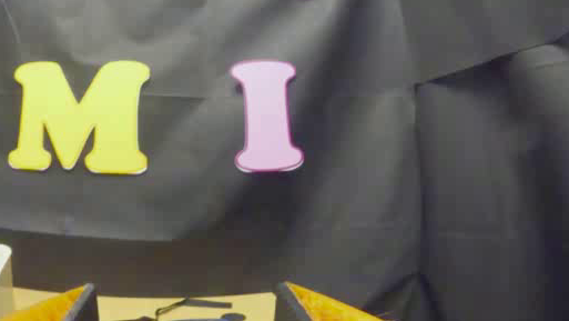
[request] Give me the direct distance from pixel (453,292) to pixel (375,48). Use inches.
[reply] 29.0
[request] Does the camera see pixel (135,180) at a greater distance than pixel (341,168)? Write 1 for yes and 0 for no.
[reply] 0
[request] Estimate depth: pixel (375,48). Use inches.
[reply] 37.4
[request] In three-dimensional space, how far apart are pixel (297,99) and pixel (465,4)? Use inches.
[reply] 20.5
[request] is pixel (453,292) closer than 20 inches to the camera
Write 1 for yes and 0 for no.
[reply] 0
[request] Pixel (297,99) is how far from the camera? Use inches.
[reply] 34.8
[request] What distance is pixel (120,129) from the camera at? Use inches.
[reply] 31.2
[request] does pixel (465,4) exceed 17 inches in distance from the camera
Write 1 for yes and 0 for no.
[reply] 1
